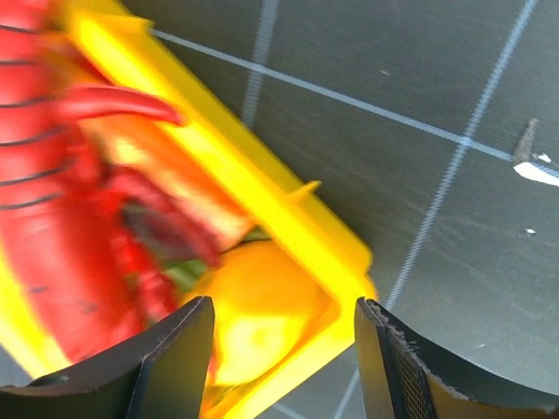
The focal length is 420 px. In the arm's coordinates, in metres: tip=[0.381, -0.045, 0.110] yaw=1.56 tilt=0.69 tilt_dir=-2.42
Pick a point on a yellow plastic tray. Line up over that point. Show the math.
Yellow plastic tray: pixel (299, 232)
Spot straight below the gripper: (321, 275)
Offset right in the image: about -0.011 m
Offset up in the image: about 0.017 m
Image right, in the arm's axes = (cos(yaw), sin(yaw)) = (cos(1.56), sin(1.56)) = (0.011, 1.000)
Image up, in the arm's axes = (-sin(yaw), cos(yaw)) = (-1.000, 0.011)
Move = offset right * image right + offset up * image up = -0.011 * (0.011, 1.000) + 0.017 * (-1.000, 0.011) = (-0.017, -0.011) m
Target = tip + move = (0.381, -0.045) + (-0.017, -0.011) = (0.364, -0.056) m
Length of the move = sqrt((-0.017)^2 + (-0.011)^2) = 0.02025 m
Lined up before the move (within 0.02 m)? 0.02025 >= 0.02, so no
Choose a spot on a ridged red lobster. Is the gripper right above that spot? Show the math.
Ridged red lobster: pixel (19, 183)
Spot straight below the gripper: (321, 275)
Offset right in the image: about -0.098 m
Offset up in the image: about 0.039 m
Image right, in the arm's axes = (cos(yaw), sin(yaw)) = (cos(1.56), sin(1.56)) = (0.011, 1.000)
Image up, in the arm's axes = (-sin(yaw), cos(yaw)) = (-1.000, 0.011)
Move = offset right * image right + offset up * image up = -0.098 * (0.011, 1.000) + 0.039 * (-1.000, 0.011) = (-0.040, -0.098) m
Target = tip + move = (0.381, -0.045) + (-0.040, -0.098) = (0.341, -0.143) m
Length of the move = sqrt((-0.040)^2 + (-0.098)^2) = 0.106 m
Lined up (within 0.02 m)? 0.106 >= 0.02, so no
